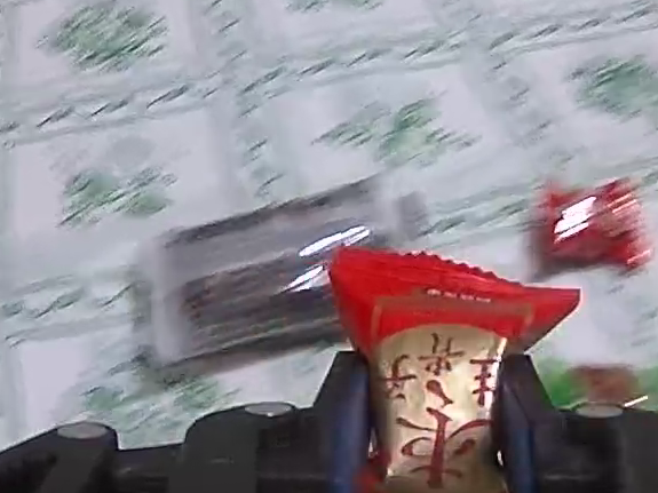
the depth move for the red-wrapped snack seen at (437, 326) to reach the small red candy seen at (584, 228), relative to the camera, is farther
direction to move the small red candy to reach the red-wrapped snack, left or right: left
